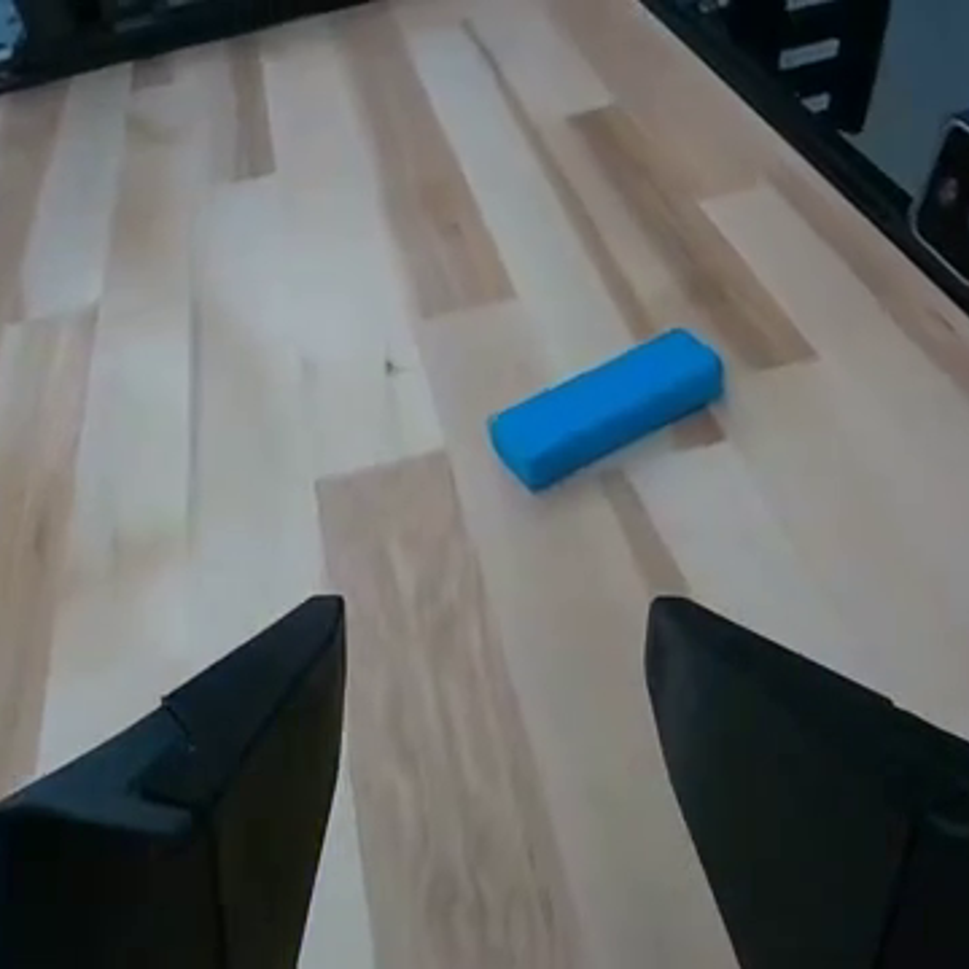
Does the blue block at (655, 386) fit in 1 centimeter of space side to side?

No.

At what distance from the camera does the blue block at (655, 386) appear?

274 millimeters.

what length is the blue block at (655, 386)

77 millimeters.

